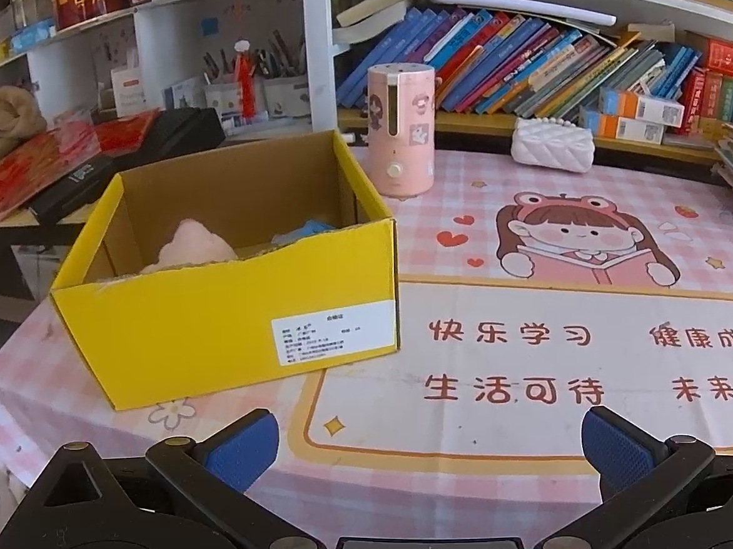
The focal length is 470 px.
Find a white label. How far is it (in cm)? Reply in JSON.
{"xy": [321, 340], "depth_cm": 32.6}
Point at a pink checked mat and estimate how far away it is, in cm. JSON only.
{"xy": [555, 305], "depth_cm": 41.2}
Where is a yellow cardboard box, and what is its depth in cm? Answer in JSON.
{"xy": [230, 318], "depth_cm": 28.6}
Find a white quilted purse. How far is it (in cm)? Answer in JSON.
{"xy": [552, 146], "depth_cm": 63.8}
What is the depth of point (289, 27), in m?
0.865
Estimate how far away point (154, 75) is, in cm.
76.2
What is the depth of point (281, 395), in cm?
32.2
